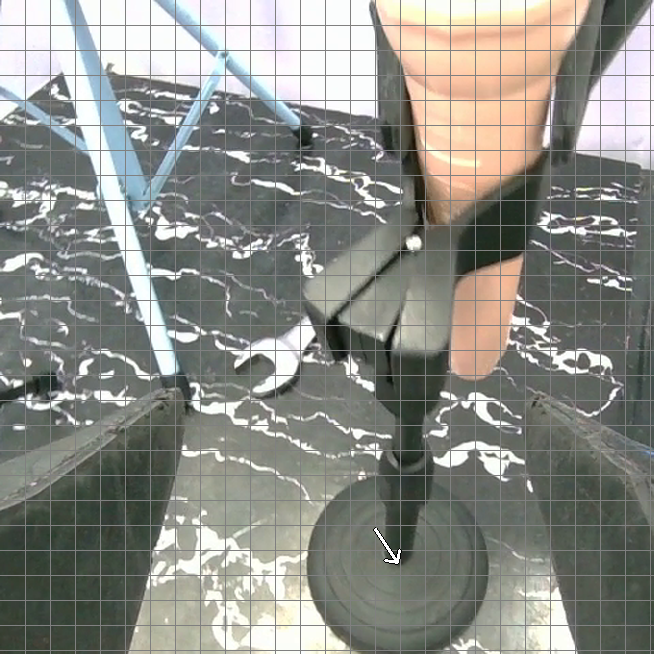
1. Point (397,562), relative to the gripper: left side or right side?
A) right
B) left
A)
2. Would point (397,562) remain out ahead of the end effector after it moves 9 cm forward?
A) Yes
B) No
B)
